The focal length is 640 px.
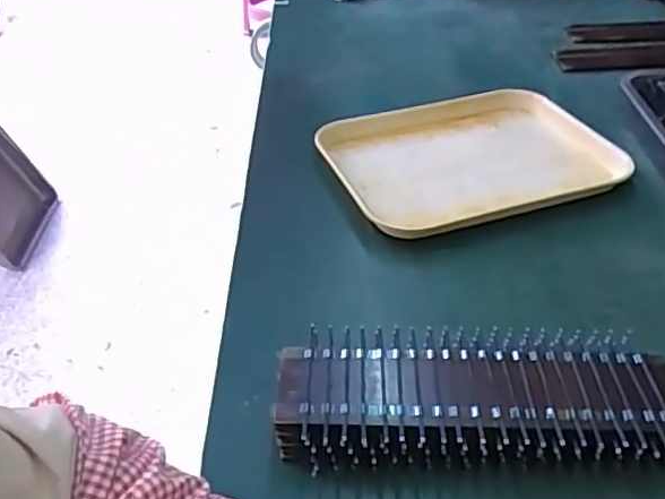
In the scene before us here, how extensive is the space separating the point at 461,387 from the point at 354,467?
3.48 inches

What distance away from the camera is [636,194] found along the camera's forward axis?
65.4 centimetres

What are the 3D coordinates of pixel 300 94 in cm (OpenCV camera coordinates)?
(-4.0, -19.3, 79.8)

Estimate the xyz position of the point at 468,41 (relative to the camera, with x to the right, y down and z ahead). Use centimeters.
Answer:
(20.9, -31.9, 98.1)

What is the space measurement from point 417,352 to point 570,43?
2.329ft

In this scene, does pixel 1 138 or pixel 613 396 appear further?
pixel 1 138

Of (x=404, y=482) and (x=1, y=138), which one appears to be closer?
(x=404, y=482)

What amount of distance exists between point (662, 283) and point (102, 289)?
147.0 cm

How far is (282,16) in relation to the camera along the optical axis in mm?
1098

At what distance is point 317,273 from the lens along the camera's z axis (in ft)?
1.984

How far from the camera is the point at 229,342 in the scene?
532 mm

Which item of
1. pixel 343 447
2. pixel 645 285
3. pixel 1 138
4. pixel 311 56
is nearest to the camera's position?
pixel 343 447

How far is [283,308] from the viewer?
1.908 ft

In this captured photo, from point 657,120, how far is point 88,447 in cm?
67.7

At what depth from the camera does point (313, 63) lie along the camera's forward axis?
2.909ft

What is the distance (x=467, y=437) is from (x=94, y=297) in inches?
58.42

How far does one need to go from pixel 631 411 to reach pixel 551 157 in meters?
0.365

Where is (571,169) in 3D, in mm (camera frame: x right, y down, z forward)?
(256, -86, 689)

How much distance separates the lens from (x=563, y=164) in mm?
700

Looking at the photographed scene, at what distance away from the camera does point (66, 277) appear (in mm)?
1752

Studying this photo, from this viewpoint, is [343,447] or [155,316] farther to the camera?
[155,316]

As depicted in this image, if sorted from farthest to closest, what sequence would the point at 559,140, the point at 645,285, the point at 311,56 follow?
the point at 311,56
the point at 559,140
the point at 645,285

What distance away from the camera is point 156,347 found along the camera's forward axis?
1.574 metres
